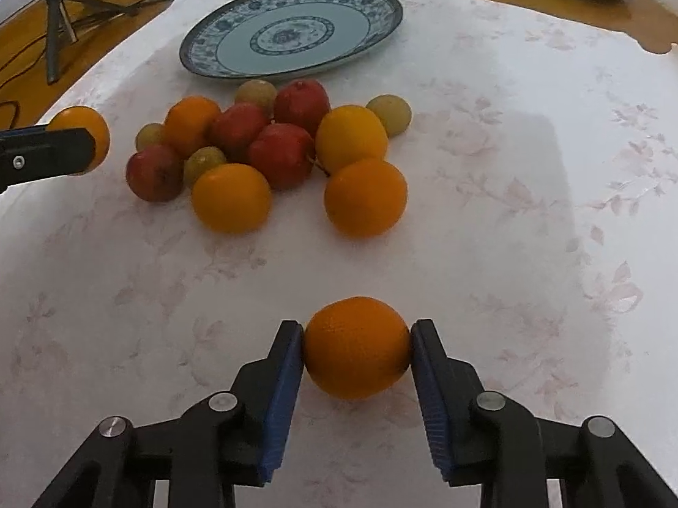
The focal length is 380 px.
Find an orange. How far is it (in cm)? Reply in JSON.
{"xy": [357, 343], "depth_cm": 10.8}
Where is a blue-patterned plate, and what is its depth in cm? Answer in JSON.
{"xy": [289, 31], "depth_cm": 27.0}
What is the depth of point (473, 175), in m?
0.181
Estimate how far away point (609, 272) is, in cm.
14.5
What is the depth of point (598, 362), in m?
0.125
